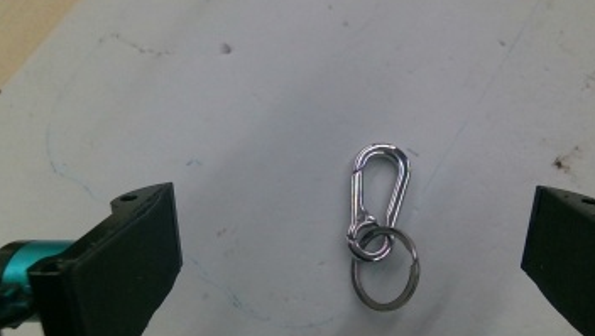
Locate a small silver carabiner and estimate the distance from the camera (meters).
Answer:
[379, 201], 0.146 meters

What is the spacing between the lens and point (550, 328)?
12.3 cm

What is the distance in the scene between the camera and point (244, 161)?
0.523ft

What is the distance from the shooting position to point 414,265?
136mm

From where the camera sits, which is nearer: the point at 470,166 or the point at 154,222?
the point at 154,222

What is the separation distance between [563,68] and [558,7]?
31 mm

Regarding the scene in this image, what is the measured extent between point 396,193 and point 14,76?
197 millimetres

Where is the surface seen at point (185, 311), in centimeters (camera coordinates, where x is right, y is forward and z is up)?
(-4.4, 14.4, -5.7)

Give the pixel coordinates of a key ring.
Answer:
(387, 272)

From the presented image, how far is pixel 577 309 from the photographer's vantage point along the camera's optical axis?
0.070 meters

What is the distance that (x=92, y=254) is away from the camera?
63 millimetres

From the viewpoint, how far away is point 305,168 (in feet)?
0.507

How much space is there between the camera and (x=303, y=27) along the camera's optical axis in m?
0.175

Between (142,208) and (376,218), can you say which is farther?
(376,218)

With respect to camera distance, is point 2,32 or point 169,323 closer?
point 169,323

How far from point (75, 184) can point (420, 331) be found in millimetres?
158

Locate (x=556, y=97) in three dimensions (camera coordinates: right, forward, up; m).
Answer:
(0.108, 0.147, 0.029)

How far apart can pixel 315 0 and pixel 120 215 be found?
0.143m

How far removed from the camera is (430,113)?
0.153m
